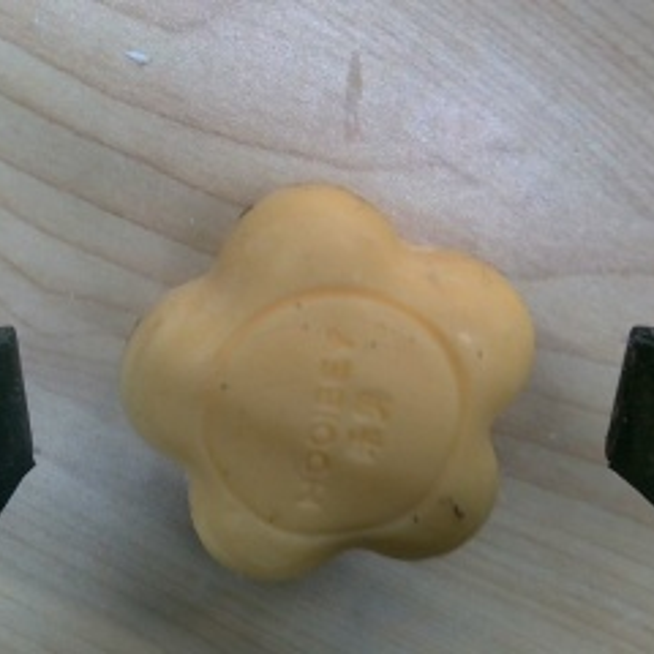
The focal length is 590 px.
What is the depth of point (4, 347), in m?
0.07
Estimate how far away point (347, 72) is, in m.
0.11
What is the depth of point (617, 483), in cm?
12.6
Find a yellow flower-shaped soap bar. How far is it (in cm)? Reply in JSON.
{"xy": [328, 363], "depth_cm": 8.5}
